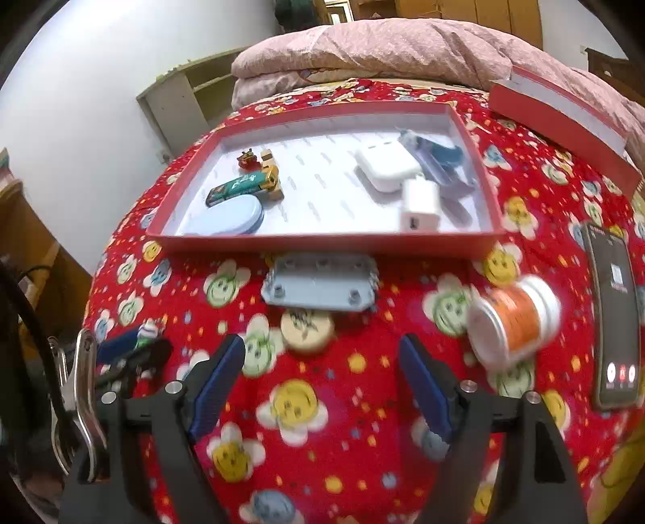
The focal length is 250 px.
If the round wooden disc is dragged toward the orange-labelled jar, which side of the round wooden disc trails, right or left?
Left

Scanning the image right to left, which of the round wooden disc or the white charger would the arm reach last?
The round wooden disc

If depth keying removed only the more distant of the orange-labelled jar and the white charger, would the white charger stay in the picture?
No

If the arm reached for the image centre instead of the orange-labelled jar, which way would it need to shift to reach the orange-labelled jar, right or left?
Right

